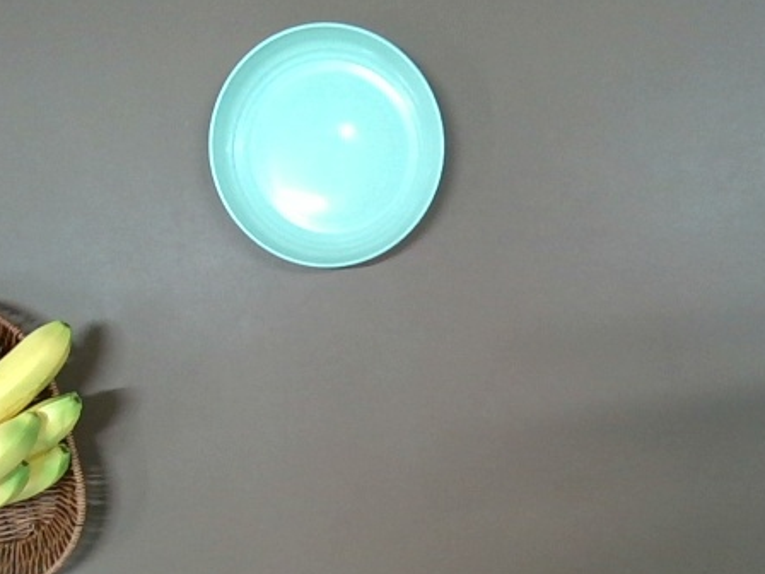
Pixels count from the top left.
**Question:** Give me the width of the plate located at (325, 123), please. Tell me briefly.
**Answer:** I'd put it at 7.7 in.

**Question:** From the camera, how far is the plate located at (325, 123)? Tell me briefly.
**Answer:** About 22.4 in from the camera.

